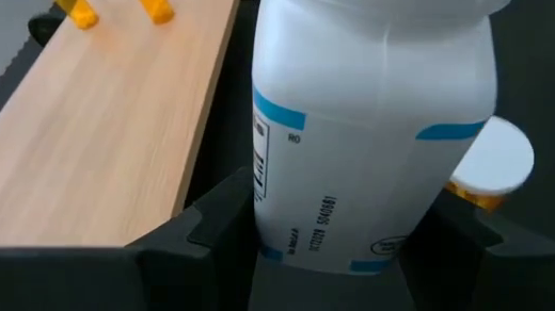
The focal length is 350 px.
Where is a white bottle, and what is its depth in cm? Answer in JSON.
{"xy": [374, 141], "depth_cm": 5.4}
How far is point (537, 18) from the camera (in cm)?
30.0
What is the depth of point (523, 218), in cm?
21.4
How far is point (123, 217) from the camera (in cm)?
21.6
